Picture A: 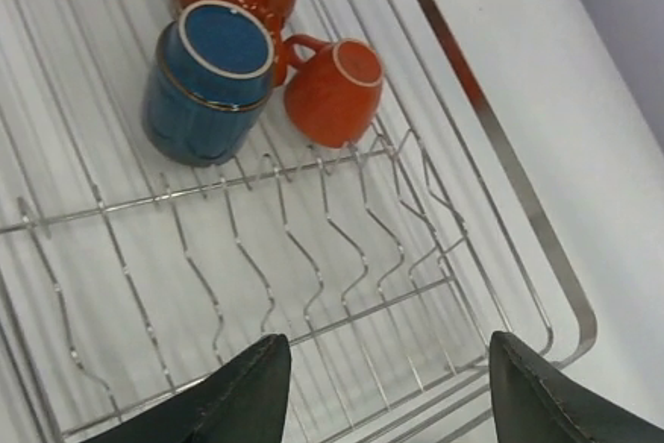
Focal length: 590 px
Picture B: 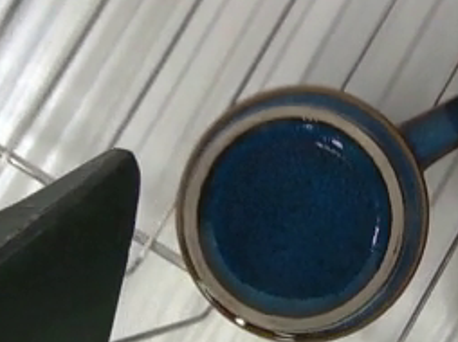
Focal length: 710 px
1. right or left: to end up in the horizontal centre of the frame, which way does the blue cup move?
left
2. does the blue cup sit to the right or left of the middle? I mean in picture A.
left
